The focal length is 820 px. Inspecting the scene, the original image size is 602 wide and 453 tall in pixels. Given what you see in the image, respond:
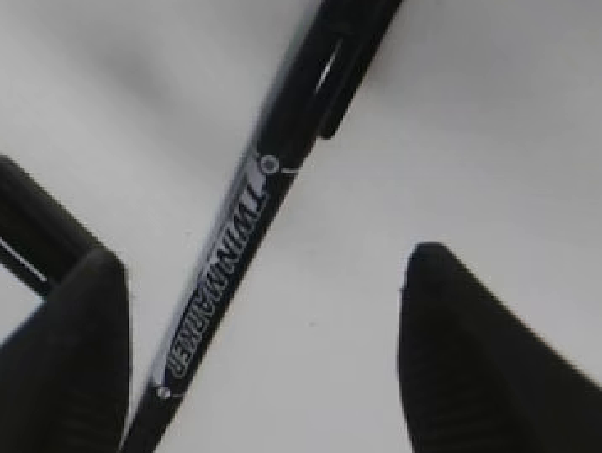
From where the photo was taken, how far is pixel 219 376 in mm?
198

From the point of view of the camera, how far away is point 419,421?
0.377 ft

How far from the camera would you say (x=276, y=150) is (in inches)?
6.30

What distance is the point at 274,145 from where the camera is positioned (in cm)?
16.0

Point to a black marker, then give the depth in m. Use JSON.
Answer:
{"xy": [276, 186], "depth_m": 0.164}

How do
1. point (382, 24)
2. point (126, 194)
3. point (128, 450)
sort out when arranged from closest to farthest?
point (382, 24) < point (126, 194) < point (128, 450)

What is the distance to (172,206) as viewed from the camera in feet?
0.57

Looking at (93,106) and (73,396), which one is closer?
(73,396)

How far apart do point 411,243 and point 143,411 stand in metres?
0.07

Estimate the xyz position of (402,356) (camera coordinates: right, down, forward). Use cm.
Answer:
(1.5, 1.8, 12.3)

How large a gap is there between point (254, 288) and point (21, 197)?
54 mm

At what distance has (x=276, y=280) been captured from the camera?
0.18 meters

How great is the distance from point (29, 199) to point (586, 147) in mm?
115

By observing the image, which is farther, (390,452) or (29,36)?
(390,452)

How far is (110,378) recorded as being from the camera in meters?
0.10

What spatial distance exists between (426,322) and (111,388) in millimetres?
41

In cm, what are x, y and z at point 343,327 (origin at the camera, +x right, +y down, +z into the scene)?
(1.0, 2.3, 19.3)

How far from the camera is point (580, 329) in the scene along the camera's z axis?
0.647 feet
